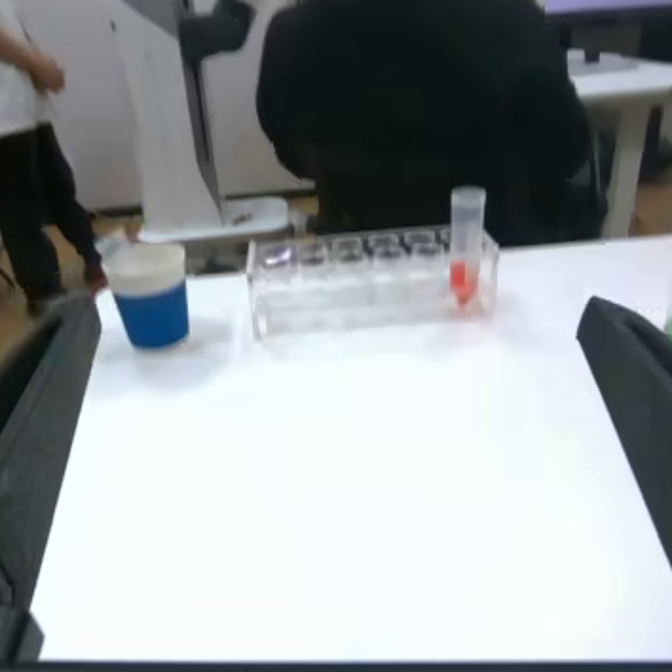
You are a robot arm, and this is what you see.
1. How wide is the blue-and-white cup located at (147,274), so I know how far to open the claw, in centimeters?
I'd estimate 6.5cm.
